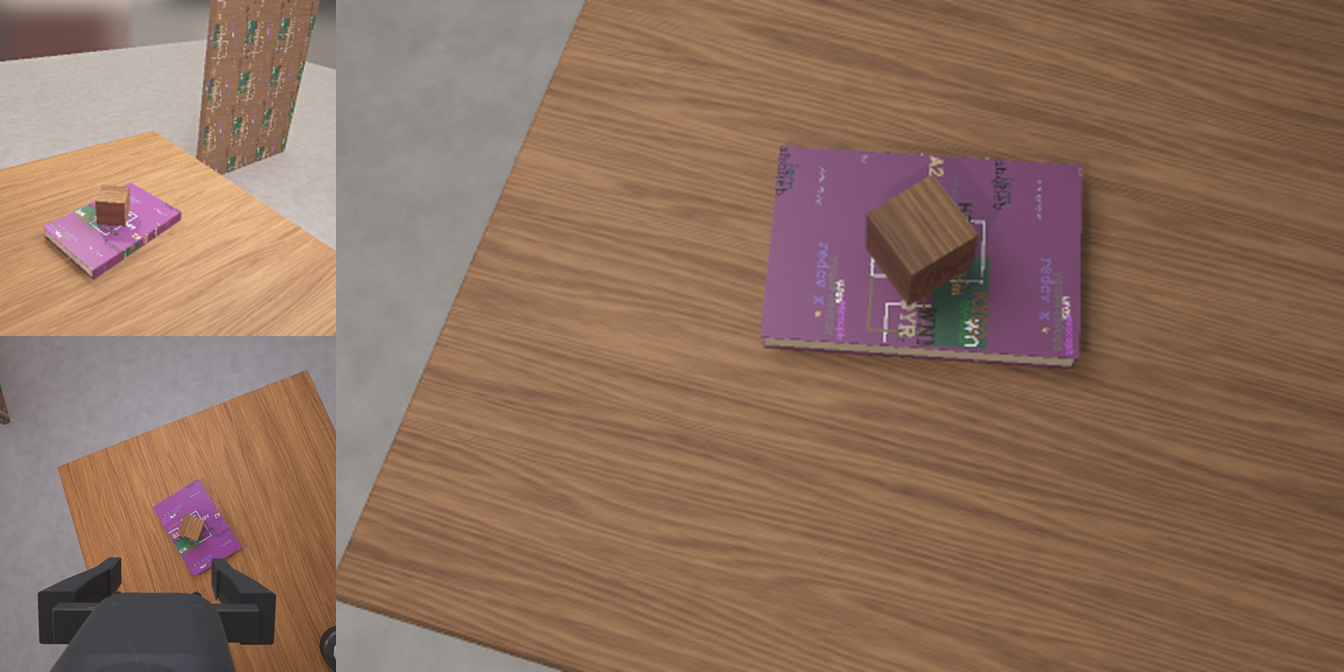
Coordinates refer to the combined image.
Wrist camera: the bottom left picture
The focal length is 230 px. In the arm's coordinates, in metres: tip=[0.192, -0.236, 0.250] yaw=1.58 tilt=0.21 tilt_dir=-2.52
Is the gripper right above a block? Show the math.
Block: at (191, 527)
Where the gripper would land: (195, 540)
Offset right in the picture ≈ -0.006 m
Offset up in the picture ≈ 0.029 m
Picture right, in the arm's axes = (cos(yaw), sin(yaw)) = (cos(1.58), sin(1.58)) = (-0.009, 1.000)
Picture up, in the arm's axes = (-sin(yaw), cos(yaw)) = (-1.000, -0.009)
Move = offset right · picture right + offset up · picture up = -0.006 · (-0.009, 1.000) + 0.029 · (-1.000, -0.009) = (-0.029, -0.006) m
New position = tip + move = (0.192, -0.236) + (-0.029, -0.006) = (0.163, -0.242) m
Distance to move = √((-0.029)² + (-0.006)²) = 0.030 m
Lined up (within 0.02 m)? 0.030 ≥ 0.02, so no
